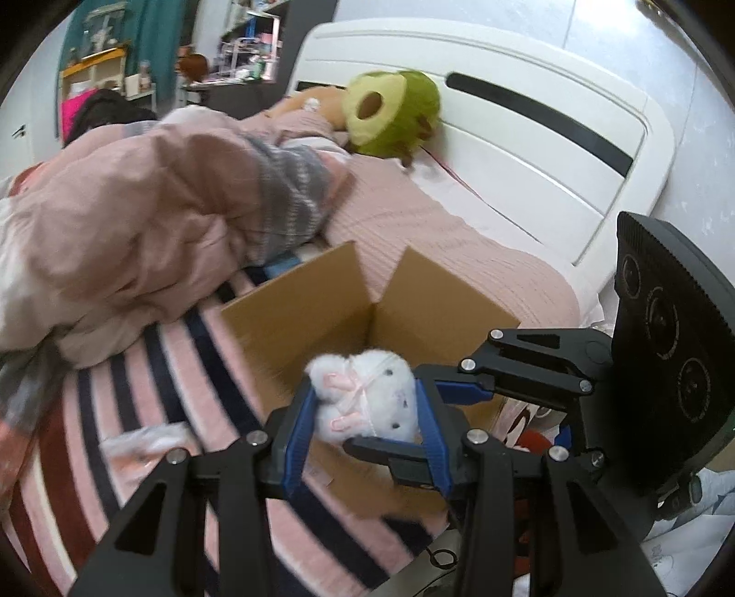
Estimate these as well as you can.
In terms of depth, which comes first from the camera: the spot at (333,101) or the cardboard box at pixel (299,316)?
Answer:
Going with the cardboard box at pixel (299,316).
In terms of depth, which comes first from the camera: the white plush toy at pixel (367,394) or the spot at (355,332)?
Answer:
Going with the white plush toy at pixel (367,394).
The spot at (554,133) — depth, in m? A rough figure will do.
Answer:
About 0.44 m from the camera.
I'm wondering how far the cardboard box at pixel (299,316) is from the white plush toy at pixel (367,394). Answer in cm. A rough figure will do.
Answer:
Around 13 cm.
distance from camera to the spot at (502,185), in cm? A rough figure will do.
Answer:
About 59 cm from the camera.
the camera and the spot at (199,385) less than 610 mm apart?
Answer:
yes
